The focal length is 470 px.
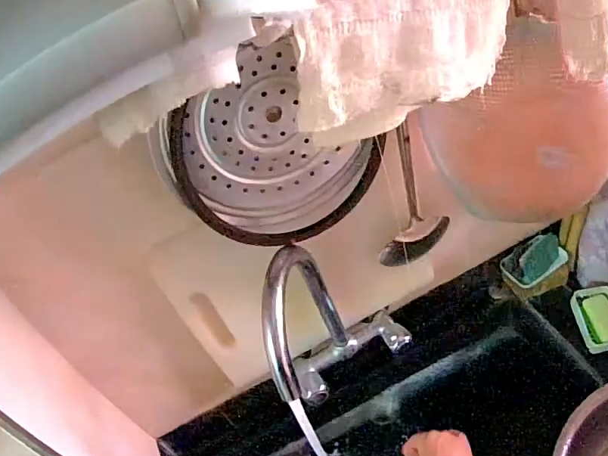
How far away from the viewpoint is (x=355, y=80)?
0.365 m

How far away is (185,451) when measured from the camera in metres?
0.737

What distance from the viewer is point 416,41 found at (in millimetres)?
352

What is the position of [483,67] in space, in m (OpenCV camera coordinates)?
(0.157, -0.153, 0.389)

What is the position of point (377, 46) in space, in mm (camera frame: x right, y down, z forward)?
(52, -145, 347)

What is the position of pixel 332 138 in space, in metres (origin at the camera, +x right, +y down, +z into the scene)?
(0.024, -0.083, 0.428)

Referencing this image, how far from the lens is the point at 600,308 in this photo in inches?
27.79

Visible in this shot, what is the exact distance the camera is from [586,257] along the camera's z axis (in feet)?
2.582

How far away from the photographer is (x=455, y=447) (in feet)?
1.755

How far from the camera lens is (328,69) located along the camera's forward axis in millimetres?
351

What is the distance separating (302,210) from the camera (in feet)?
1.755

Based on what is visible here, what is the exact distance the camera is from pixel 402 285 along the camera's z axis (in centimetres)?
72.7
